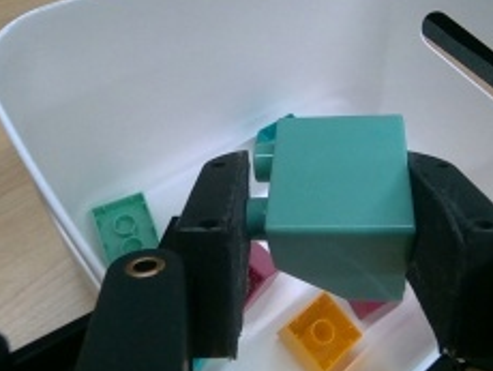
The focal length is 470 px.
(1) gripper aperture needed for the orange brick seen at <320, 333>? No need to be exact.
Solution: 3 cm.
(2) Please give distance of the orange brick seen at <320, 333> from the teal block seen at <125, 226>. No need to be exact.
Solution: 12 cm.
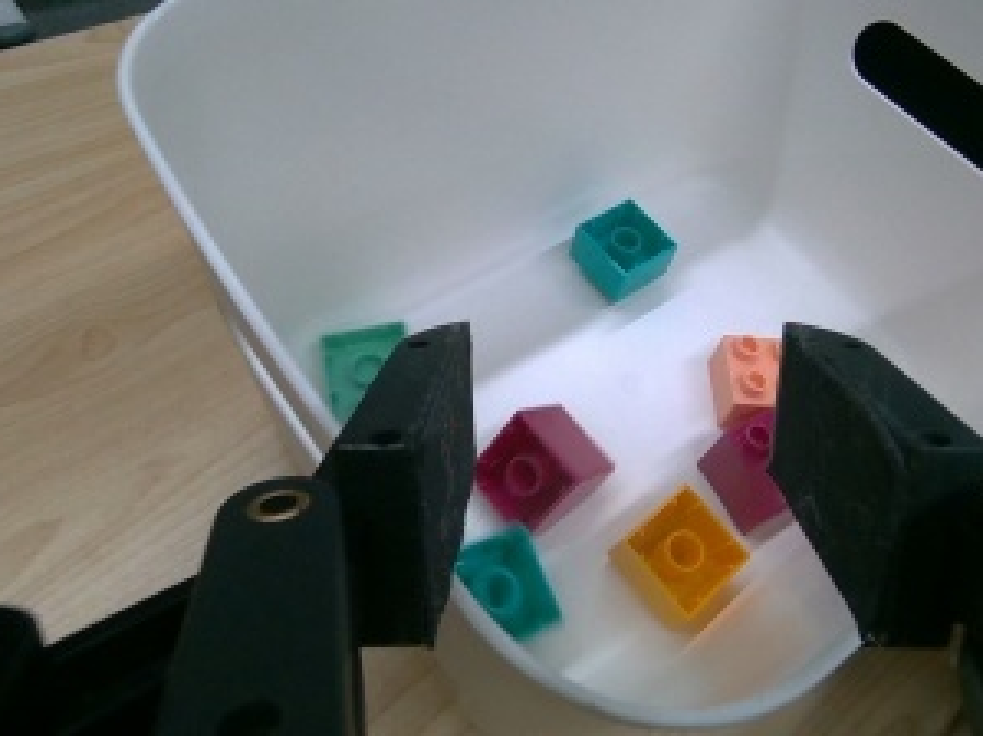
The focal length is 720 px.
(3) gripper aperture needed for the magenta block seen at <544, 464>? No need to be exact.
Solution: 4 cm.
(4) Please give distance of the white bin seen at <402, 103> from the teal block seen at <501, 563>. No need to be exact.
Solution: 14 cm.
